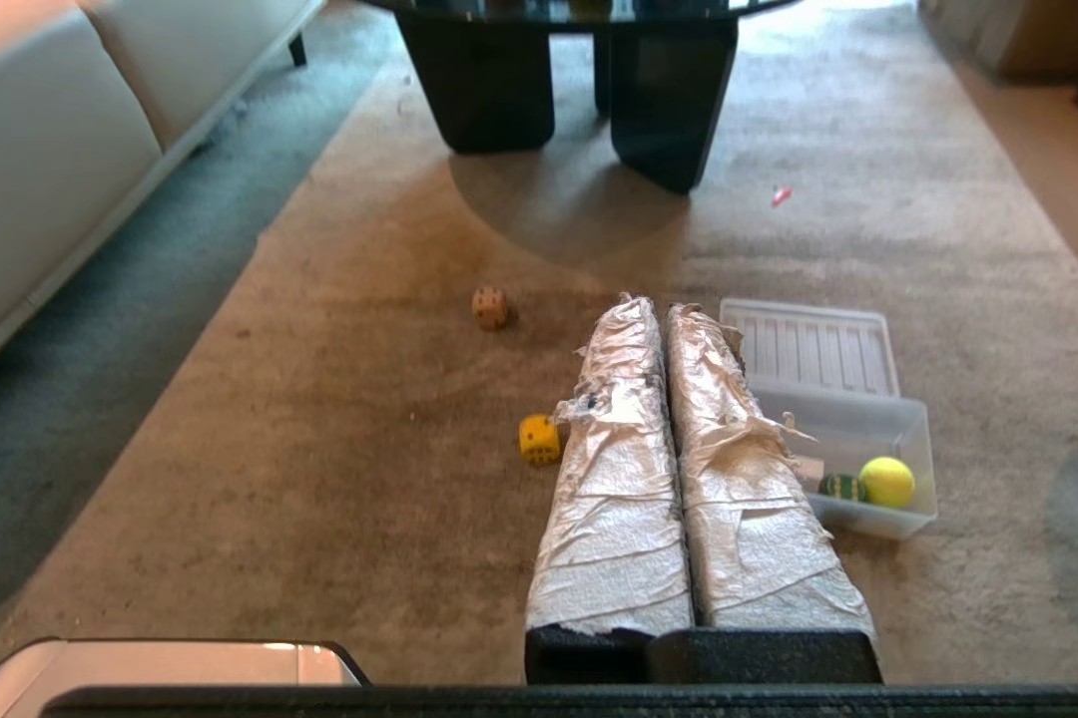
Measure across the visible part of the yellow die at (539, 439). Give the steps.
True size ≈ 6.8 cm
Endpoints: (537, 414), (542, 464)
Apparent size = √((542 - 537)² + (464 - 414)²) = 50 px
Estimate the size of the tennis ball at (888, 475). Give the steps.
True size ≈ 6.0 cm
Endpoints: (881, 505), (893, 459)
Apparent size = √((893 - 881)² + (505 - 459)²) = 48 px
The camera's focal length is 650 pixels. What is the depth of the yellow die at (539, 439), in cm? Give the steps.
Depth = focal length · true size / apparent size = 650 · 6.8 / 50 = 88.4 cm
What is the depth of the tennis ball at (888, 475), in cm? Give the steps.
Depth = focal length · true size / apparent size = 650 · 6.0 / 48 = 81.2 cm
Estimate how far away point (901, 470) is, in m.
0.799
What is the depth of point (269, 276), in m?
1.140
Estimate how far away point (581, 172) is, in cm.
134.8
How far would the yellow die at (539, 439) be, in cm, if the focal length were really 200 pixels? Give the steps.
Depth = focal length · true size / apparent size = 200 · 6.8 / 50 = 27.2 cm
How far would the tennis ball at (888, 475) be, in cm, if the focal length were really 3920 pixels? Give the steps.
Depth = focal length · true size / apparent size = 3920 · 6.0 / 48 = 490.0 cm
